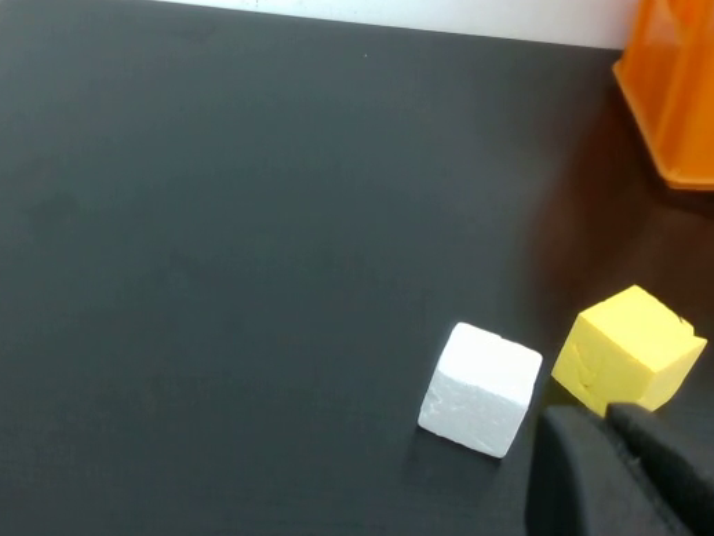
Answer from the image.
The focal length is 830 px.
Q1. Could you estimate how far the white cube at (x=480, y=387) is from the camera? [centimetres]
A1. 31.9

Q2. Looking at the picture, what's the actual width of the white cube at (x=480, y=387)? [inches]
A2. 1.4

